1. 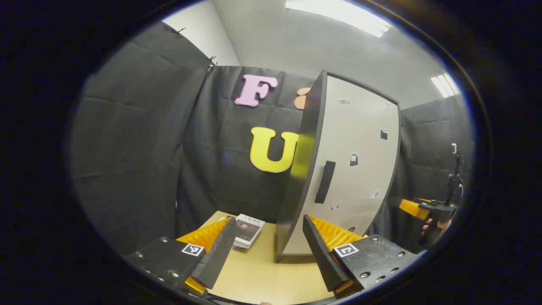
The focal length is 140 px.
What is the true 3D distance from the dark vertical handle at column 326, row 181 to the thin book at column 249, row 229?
546 mm
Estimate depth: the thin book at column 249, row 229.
643 mm
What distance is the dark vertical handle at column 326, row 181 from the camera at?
372 mm
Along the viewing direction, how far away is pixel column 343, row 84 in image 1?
374 mm
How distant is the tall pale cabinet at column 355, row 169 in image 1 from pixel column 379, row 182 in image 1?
154 mm
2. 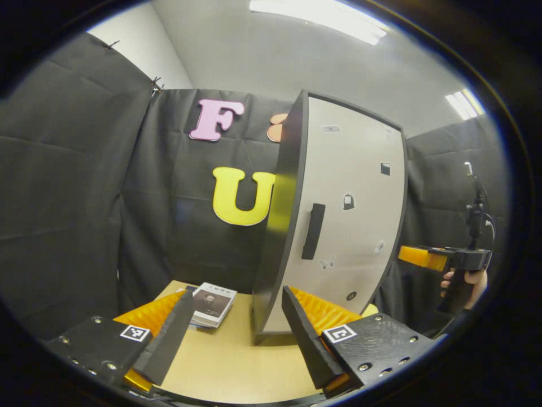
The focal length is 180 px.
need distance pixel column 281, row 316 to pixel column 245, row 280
528 mm
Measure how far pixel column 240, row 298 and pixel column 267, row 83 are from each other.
2869 mm
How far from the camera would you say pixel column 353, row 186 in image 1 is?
393 mm
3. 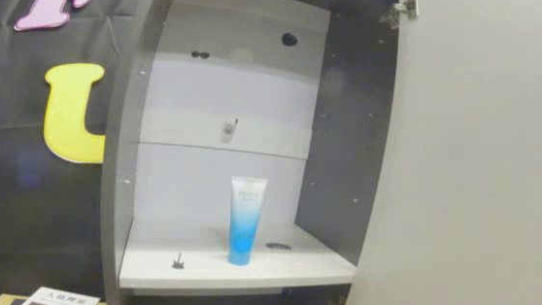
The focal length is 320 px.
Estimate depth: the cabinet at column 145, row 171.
609 mm
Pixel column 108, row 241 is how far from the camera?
303 mm
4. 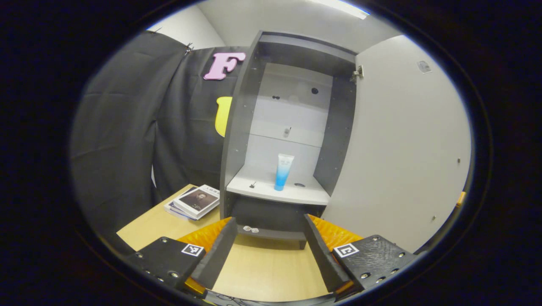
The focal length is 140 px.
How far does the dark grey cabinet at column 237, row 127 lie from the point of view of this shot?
418 mm
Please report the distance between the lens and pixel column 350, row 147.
378 mm
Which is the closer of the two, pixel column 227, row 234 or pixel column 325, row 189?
pixel column 227, row 234
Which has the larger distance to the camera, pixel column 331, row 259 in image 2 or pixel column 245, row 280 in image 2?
pixel column 245, row 280 in image 2
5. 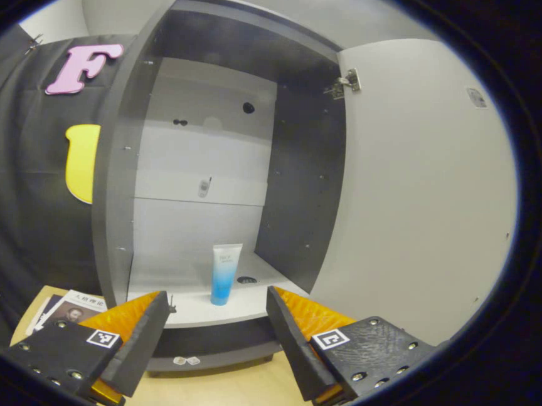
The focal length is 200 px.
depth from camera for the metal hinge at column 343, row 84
334 mm
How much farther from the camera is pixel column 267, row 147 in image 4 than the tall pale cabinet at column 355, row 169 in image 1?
295 mm
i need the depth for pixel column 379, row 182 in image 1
389 mm
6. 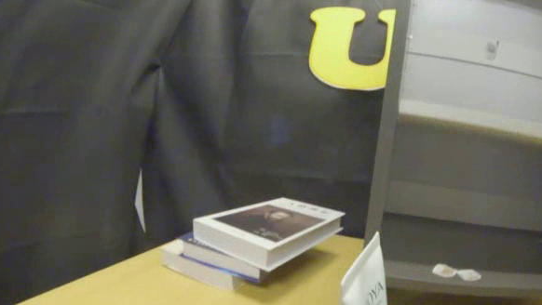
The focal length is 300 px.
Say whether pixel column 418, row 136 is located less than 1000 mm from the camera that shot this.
yes
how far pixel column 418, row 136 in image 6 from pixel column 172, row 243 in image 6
543 mm
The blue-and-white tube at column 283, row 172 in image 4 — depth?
456 mm
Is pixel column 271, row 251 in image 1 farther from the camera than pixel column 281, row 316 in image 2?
yes
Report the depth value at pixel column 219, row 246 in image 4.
83 mm
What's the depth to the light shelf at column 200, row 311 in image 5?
294 mm
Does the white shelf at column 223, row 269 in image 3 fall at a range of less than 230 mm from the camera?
no
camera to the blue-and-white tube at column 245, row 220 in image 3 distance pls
433 mm
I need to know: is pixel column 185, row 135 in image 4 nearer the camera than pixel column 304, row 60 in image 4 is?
no
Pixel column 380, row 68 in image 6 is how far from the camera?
770 mm
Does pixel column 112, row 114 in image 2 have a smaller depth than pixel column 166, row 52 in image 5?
no
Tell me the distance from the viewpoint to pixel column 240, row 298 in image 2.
869 mm
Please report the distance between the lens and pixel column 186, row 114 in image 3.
639 mm
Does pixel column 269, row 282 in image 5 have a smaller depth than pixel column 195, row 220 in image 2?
yes
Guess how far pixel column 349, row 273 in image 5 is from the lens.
330 mm
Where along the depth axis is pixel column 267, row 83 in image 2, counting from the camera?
2099 mm
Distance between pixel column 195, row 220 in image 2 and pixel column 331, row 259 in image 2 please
707 mm
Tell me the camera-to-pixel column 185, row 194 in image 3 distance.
640 mm
